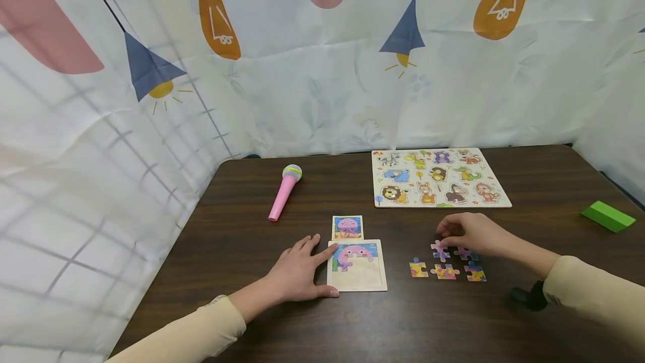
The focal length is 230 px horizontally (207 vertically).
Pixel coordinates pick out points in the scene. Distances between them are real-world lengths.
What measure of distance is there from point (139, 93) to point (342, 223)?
50.3 centimetres

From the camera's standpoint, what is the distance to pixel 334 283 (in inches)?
17.13

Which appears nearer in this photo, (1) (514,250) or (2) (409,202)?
(1) (514,250)

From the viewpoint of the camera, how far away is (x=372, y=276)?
1.435ft

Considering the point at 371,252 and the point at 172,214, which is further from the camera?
the point at 172,214

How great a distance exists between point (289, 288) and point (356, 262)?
155 mm

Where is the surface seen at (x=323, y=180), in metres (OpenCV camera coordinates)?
(-0.022, -0.002, 0.633)

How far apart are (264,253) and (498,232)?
0.428 metres

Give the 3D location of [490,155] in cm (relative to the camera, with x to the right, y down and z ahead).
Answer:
(43.6, -7.9, 64.1)

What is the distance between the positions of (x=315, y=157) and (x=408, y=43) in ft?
1.319

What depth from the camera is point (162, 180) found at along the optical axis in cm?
50.2

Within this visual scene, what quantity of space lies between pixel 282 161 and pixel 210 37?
366mm

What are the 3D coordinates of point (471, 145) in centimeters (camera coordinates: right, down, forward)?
(41.0, -11.9, 68.6)

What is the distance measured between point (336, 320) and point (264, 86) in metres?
0.540

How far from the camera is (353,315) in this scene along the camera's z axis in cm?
39.8

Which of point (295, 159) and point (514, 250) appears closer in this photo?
point (514, 250)

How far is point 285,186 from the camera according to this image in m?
0.596

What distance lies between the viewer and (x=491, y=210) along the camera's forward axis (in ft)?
1.710

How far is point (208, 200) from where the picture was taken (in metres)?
0.627

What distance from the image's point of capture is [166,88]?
0.520 meters

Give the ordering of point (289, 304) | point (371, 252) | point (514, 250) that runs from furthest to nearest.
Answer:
point (371, 252)
point (289, 304)
point (514, 250)

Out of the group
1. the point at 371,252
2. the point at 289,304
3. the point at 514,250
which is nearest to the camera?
the point at 514,250

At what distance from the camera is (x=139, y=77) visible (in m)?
0.451
